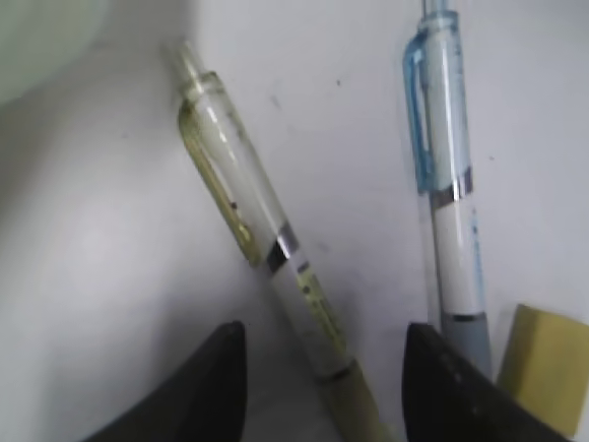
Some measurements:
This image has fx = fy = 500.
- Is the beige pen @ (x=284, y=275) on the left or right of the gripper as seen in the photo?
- left
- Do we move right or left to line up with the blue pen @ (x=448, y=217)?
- right
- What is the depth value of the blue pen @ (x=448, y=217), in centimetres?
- 14.9 cm
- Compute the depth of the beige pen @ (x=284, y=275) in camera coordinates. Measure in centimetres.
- 13.7 cm
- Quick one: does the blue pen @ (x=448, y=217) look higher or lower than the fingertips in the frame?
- higher
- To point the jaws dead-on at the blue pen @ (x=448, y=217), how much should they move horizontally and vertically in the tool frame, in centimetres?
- right by 3.7 cm; up by 2.4 cm
